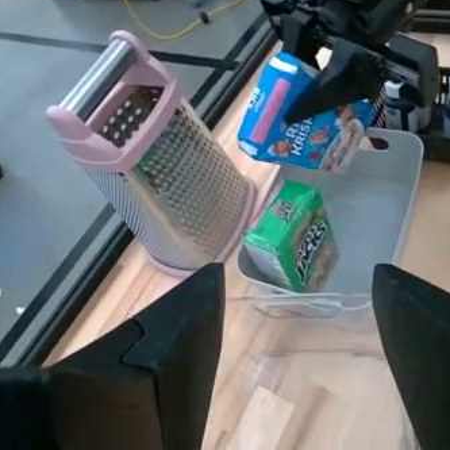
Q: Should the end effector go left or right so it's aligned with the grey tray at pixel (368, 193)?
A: right
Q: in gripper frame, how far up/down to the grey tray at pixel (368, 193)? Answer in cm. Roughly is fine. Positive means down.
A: 10
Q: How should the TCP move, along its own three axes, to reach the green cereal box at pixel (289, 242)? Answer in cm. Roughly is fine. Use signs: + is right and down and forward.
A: (1, 10, 24)
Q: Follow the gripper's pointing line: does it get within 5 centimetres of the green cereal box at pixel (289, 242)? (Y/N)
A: N.
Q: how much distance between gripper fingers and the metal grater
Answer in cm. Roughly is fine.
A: 31
